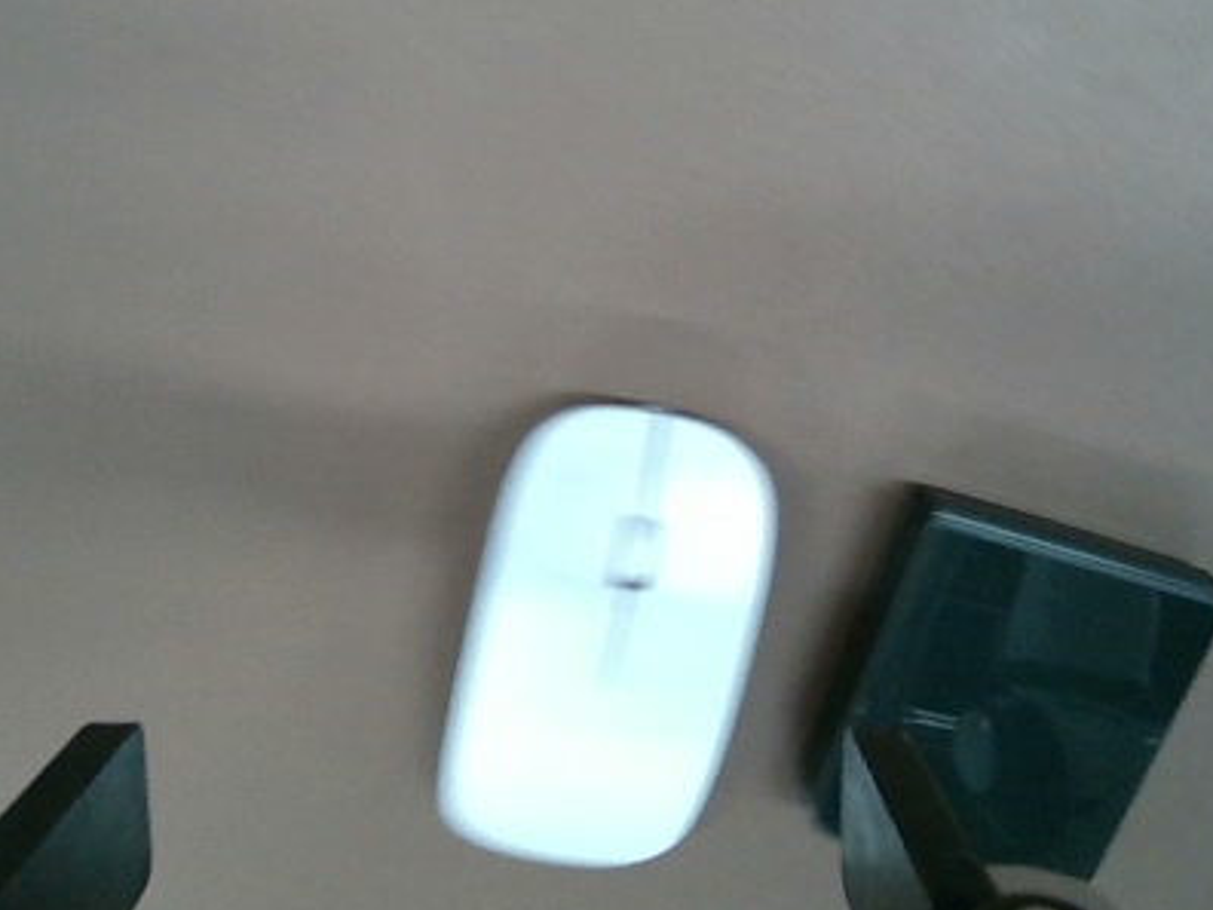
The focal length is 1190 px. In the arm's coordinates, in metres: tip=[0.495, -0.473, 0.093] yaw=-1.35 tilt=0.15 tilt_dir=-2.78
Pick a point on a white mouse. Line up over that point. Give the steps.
White mouse: pixel (626, 571)
Spot straight below the gripper: (510, 564)
Offset right in the picture ~ 0.023 m
Offset up in the picture ~ -0.001 m
Picture right, in the arm's axes = (cos(yaw), sin(yaw)) = (cos(-1.35), sin(-1.35)) = (0.219, -0.976)
Picture up, in the arm's axes = (-sin(yaw), cos(yaw)) = (0.976, 0.219)
Move = offset right * picture right + offset up * picture up = 0.023 * (0.219, -0.976) + (-0.001) * (0.976, 0.219) = (0.004, -0.023) m
New position = tip + move = (0.495, -0.473) + (0.004, -0.023) = (0.499, -0.496) m
Distance to move = sqrt(0.004**2 + (-0.023)**2) = 0.023 m
Lined up before moving (within 0.02 m)? 0.023 >= 0.02, so no
